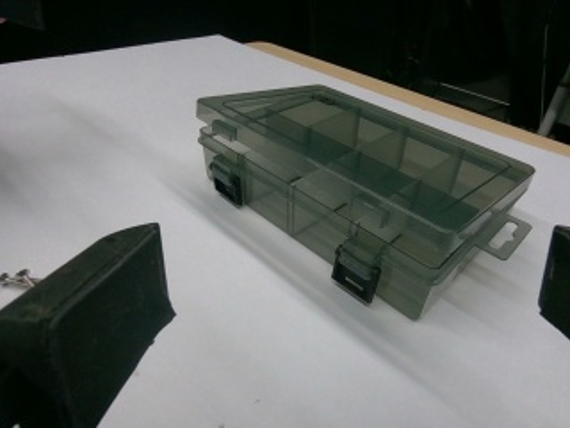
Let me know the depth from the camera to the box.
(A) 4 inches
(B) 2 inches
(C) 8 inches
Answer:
(C)
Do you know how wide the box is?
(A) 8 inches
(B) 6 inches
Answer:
(A)
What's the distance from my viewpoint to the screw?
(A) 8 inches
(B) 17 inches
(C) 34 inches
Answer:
(A)
